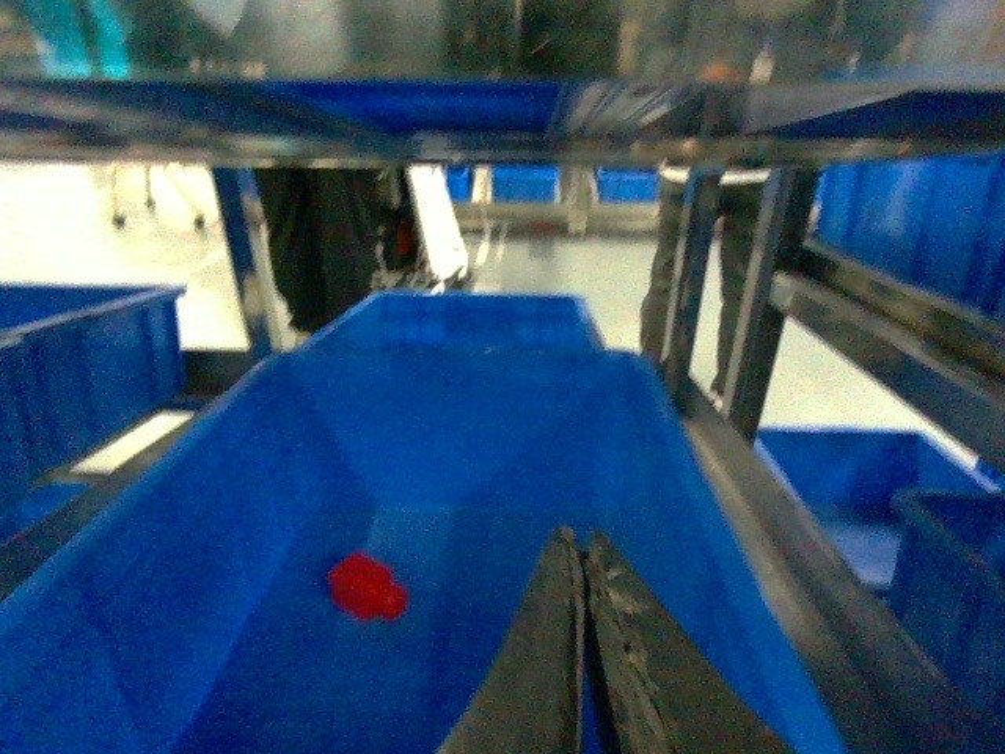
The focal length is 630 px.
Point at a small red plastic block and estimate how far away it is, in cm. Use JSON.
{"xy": [365, 588], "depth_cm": 48.2}
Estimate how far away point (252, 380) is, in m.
0.50
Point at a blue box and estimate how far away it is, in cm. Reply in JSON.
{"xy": [88, 354], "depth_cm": 80.4}
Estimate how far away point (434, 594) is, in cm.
51.3
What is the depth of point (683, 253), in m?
0.93
